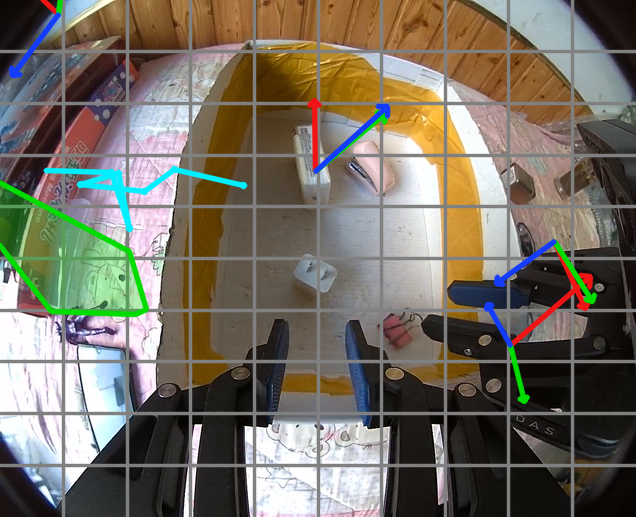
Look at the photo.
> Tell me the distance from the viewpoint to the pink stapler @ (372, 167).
Around 9.4 inches.
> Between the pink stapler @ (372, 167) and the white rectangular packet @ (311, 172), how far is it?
Around 3.0 inches.
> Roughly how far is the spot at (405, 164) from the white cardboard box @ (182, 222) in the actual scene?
Around 10.7 inches.
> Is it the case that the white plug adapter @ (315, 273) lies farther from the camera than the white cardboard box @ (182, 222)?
Yes.
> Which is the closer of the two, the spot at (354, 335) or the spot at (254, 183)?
The spot at (354, 335).
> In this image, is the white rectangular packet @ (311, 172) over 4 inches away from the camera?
Yes.
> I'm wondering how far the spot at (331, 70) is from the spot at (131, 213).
Around 11.0 inches.
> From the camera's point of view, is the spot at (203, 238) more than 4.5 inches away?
Yes.
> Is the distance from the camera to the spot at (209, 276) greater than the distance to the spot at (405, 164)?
No.
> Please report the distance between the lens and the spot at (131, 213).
Around 8.9 inches.
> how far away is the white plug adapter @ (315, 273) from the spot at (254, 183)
Around 5.1 inches.
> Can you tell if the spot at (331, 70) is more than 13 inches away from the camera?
No.
